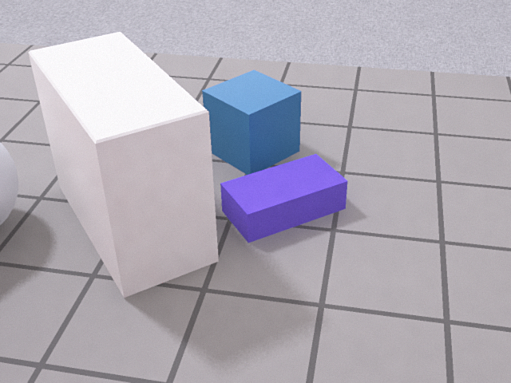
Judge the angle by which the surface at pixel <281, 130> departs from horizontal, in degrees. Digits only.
90
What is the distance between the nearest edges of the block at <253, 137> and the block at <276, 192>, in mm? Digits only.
19
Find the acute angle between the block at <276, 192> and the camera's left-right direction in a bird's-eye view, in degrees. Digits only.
28
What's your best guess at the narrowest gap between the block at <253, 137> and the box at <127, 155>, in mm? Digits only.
36
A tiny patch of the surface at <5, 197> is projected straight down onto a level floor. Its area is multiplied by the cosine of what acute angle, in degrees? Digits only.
86
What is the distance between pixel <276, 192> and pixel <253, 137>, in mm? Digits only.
40
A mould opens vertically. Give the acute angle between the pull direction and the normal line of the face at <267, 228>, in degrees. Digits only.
90
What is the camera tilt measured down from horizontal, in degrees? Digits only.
35
